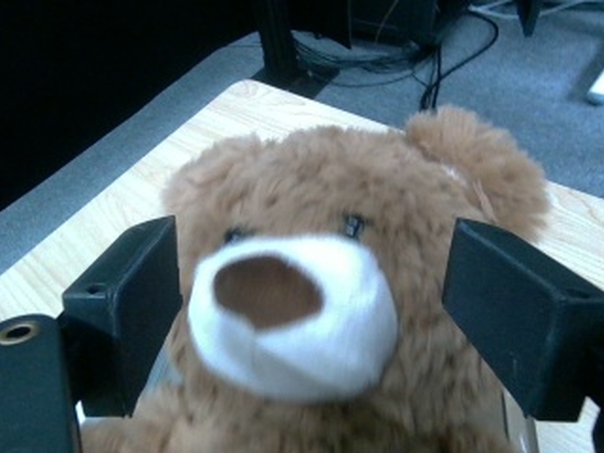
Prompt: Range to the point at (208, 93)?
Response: approx. 154.3 cm

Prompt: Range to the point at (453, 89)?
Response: approx. 142.8 cm

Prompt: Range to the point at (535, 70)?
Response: approx. 142.8 cm

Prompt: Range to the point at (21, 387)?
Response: approx. 5.1 cm

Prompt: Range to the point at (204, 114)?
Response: approx. 52.5 cm

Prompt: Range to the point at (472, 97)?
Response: approx. 139.2 cm

